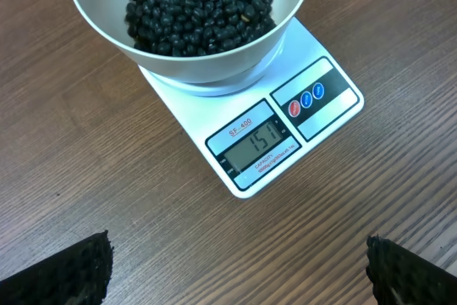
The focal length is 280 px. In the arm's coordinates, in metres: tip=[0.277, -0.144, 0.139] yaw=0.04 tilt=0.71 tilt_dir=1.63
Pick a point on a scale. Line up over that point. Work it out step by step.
Scale: pixel (257, 117)
Where the gripper would land: (247, 235)
Gap right in the picture ≈ 0.009 m
Gap up in the picture ≈ 0.101 m
Picture right, in the arm's axes = (cos(yaw), sin(yaw)) = (cos(0.04), sin(0.04)) = (0.999, 0.040)
Picture up, in the arm's axes = (-sin(yaw), cos(yaw)) = (-0.040, 0.999)
Move = gap right · picture right + gap up · picture up = 0.009 · (0.999, 0.040) + 0.101 · (-0.040, 0.999) = (0.005, 0.101) m
New position = tip + move = (0.277, -0.144) + (0.005, 0.101) = (0.282, -0.043) m
Length of the move = √(0.005² + 0.101²) = 0.101 m
Lined up before moving (within 0.02 m)? 0.101 ≥ 0.02, so no
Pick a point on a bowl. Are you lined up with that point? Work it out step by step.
Bowl: pixel (205, 69)
Where the gripper would land: (247, 235)
Gap right in the picture ≈ -0.028 m
Gap up in the picture ≈ 0.107 m
Picture right, in the arm's axes = (cos(yaw), sin(yaw)) = (cos(0.04), sin(0.04)) = (0.999, 0.040)
Picture up, in the arm's axes = (-sin(yaw), cos(yaw)) = (-0.040, 0.999)
Move = gap right · picture right + gap up · picture up = -0.028 · (0.999, 0.040) + 0.107 · (-0.040, 0.999) = (-0.032, 0.106) m
New position = tip + move = (0.277, -0.144) + (-0.032, 0.106) = (0.245, -0.038) m
Length of the move = √((-0.032)² + 0.106²) = 0.111 m
Lined up (within 0.02 m)? 0.111 ≥ 0.02, so no
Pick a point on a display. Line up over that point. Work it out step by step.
Display: pixel (263, 139)
Where the gripper would land: (247, 235)
Gap right in the picture ≈ 0.014 m
Gap up in the picture ≈ 0.081 m
Picture right, in the arm's axes = (cos(yaw), sin(yaw)) = (cos(0.04), sin(0.04)) = (0.999, 0.040)
Picture up, in the arm's axes = (-sin(yaw), cos(yaw)) = (-0.040, 0.999)
Move = gap right · picture right + gap up · picture up = 0.014 · (0.999, 0.040) + 0.081 · (-0.040, 0.999) = (0.011, 0.081) m
New position = tip + move = (0.277, -0.144) + (0.011, 0.081) = (0.288, -0.063) m
Length of the move = √(0.011² + 0.081²) = 0.082 m
Lined up before moving (within 0.02 m)? 0.082 ≥ 0.02, so no
